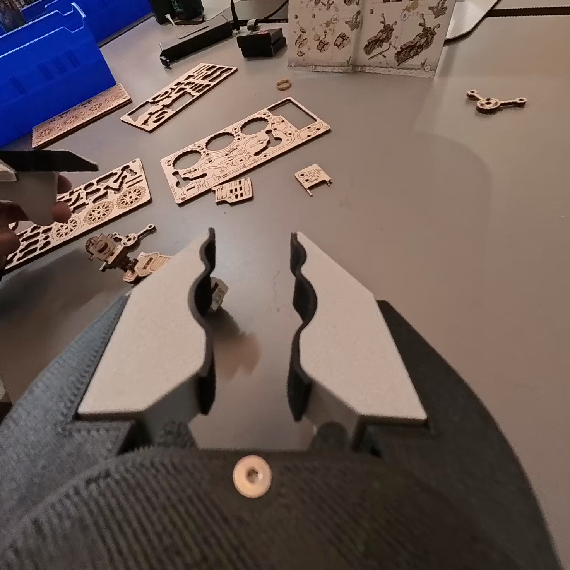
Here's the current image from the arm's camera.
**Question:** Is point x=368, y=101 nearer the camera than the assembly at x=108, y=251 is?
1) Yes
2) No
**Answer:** 2) No

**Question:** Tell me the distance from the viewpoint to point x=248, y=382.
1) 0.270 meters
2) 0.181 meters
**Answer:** 2) 0.181 meters

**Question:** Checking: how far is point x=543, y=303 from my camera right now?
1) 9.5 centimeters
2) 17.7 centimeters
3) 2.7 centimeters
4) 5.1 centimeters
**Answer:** 2) 17.7 centimeters

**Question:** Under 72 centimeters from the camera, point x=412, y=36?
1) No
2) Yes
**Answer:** 2) Yes

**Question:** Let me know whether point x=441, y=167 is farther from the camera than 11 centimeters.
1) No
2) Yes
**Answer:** 2) Yes

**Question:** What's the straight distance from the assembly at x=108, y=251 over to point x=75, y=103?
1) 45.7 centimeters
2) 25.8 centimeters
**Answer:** 1) 45.7 centimeters

